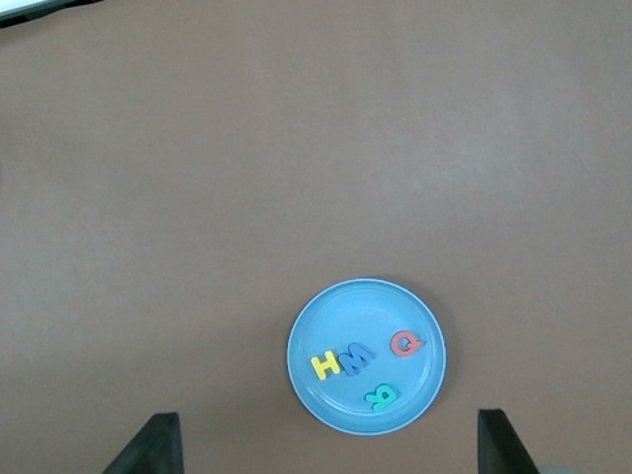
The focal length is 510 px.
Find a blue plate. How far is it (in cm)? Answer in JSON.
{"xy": [365, 341], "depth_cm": 64.6}
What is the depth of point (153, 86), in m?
0.658
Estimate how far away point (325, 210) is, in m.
0.650
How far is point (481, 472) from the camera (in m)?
0.145
